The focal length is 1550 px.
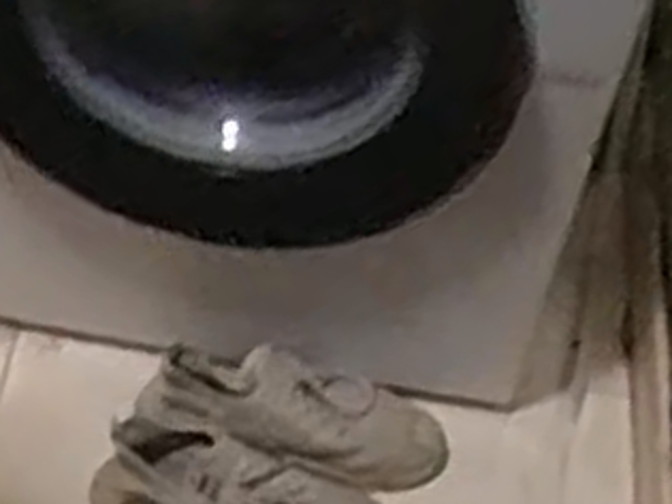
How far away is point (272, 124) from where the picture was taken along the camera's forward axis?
1.241m

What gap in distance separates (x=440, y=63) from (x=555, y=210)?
1.021 feet

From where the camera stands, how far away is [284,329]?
1473mm

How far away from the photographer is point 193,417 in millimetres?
1425

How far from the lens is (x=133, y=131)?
4.114 feet

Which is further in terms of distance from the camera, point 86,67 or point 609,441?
point 609,441

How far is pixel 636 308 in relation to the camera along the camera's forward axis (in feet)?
5.328

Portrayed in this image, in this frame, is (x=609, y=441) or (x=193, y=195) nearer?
(x=193, y=195)

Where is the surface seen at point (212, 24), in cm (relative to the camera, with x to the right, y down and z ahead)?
(-9.4, -17.5, 118.7)

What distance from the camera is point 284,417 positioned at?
1.437 metres

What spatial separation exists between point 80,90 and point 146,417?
1.150 ft

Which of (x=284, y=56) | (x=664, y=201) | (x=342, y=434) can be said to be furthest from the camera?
(x=664, y=201)

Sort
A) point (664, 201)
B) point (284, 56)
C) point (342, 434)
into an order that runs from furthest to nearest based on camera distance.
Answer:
1. point (664, 201)
2. point (342, 434)
3. point (284, 56)

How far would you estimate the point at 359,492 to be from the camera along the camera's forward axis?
55.77 inches

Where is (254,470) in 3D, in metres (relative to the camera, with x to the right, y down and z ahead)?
(-0.073, 0.196, 1.408)

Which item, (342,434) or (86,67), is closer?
(86,67)

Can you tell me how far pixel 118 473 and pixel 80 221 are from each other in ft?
0.782

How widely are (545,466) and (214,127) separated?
521 mm

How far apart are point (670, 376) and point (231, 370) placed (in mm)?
421

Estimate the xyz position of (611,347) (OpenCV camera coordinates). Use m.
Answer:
(0.288, 0.099, 1.693)

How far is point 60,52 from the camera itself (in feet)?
3.967

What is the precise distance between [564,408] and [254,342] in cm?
31.6

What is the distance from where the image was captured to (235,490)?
140.4cm
